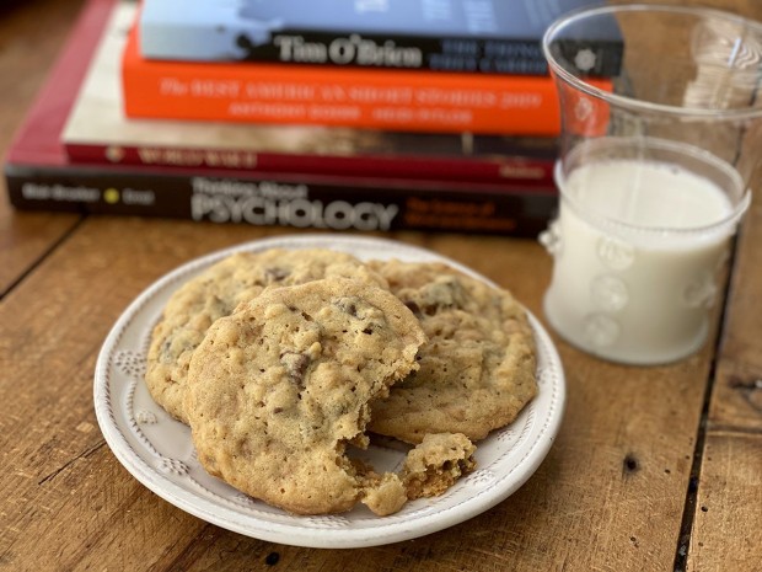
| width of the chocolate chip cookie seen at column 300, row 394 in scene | 3.4 inches. |
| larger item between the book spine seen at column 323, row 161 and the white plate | The book spine. |
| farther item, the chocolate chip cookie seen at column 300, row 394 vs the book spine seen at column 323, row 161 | The book spine. |
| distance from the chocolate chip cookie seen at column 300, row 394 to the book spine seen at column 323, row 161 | 7.7 inches. |
